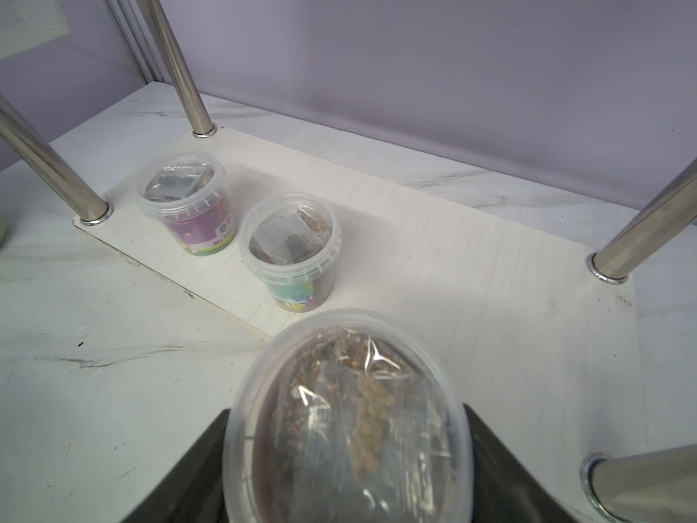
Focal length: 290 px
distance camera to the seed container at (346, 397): 89 mm
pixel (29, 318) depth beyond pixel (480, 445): 232 mm
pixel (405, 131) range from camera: 487 mm
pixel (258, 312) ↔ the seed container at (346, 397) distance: 165 mm
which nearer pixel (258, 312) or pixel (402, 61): pixel (258, 312)
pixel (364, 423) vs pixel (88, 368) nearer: pixel (364, 423)
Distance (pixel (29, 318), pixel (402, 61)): 535 mm
